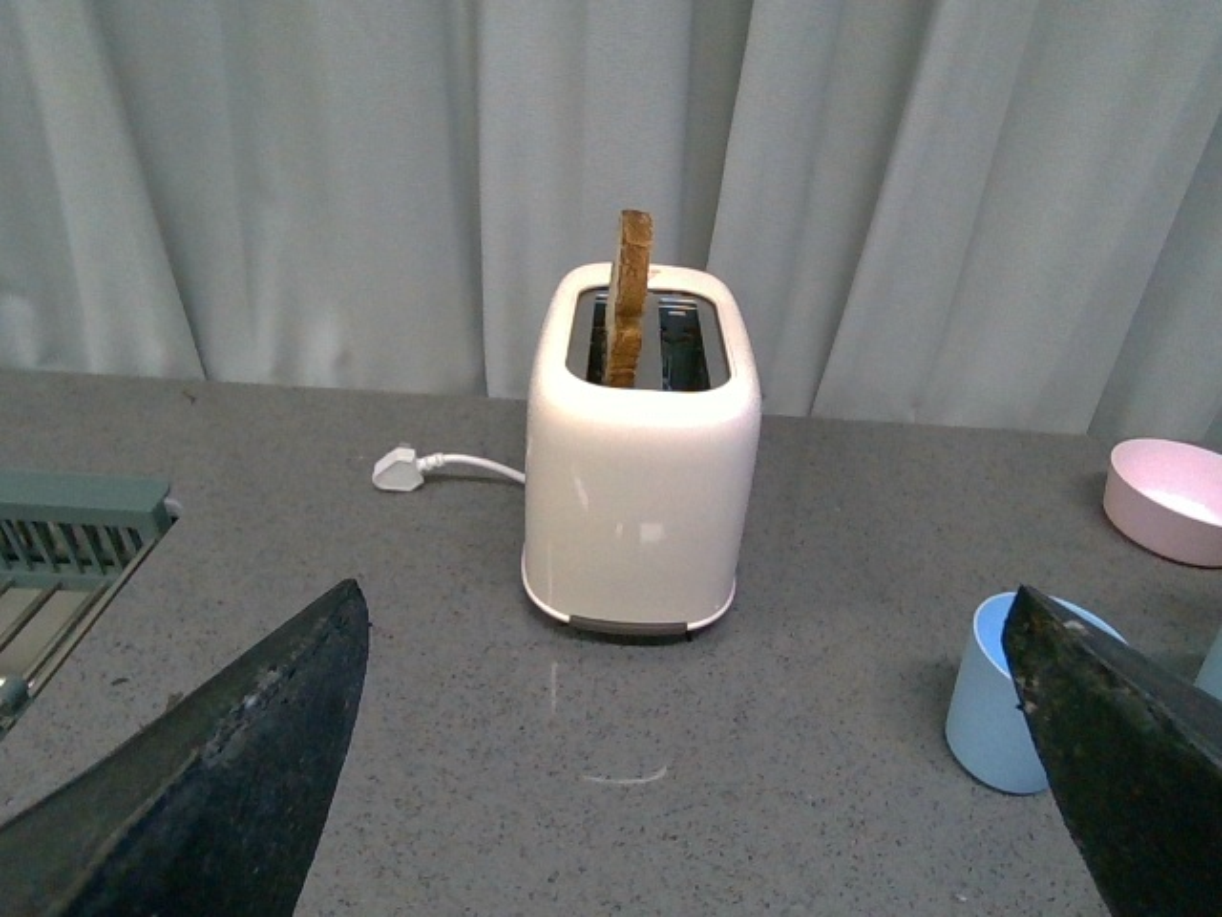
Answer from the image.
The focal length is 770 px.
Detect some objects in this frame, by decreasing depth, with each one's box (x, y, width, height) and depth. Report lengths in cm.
pink bowl: [1104, 439, 118, 128], 63.0 cm
green dish rack: [0, 470, 174, 267], 57.1 cm
white toaster: [521, 264, 241, 370], 40.5 cm
light blue cup: [945, 592, 178, 203], 38.2 cm
bread slice: [603, 210, 50, 178], 37.4 cm

